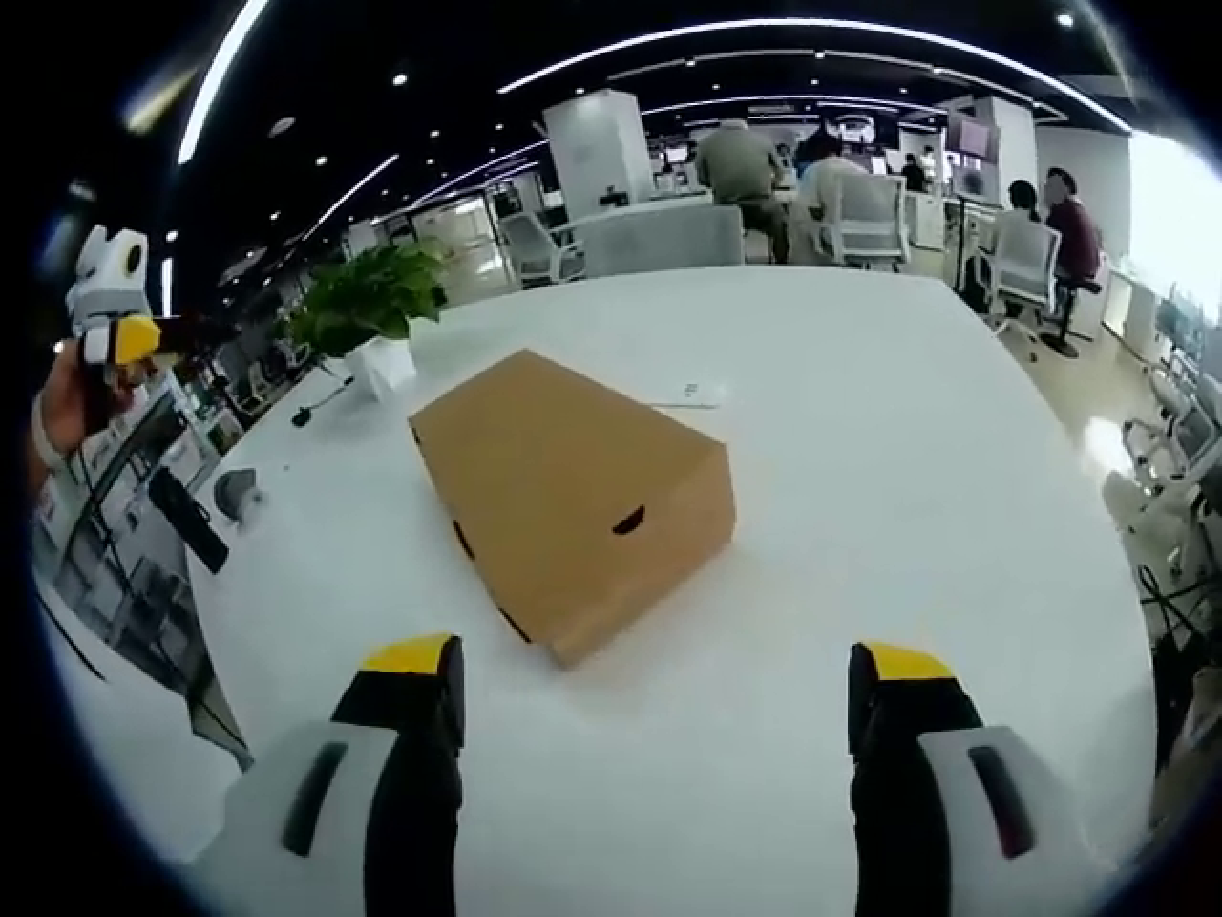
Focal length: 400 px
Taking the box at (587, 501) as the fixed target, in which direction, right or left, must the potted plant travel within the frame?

right

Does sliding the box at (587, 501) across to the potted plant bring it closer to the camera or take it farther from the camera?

farther

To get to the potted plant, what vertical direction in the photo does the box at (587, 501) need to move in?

up

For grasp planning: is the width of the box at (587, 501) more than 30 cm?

no

